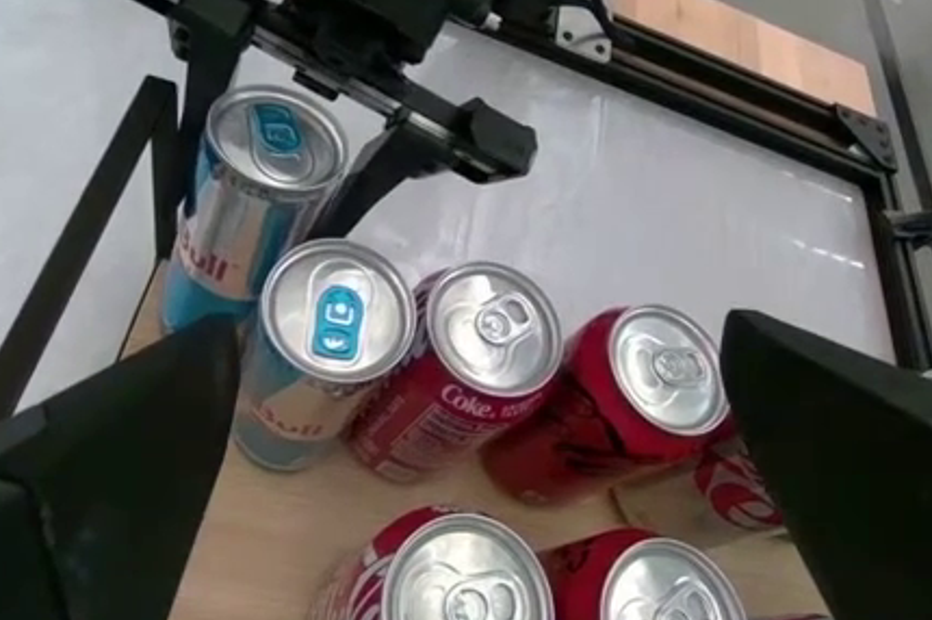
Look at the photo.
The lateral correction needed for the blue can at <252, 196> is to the left.
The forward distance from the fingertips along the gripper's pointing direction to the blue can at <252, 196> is 0.130 m.
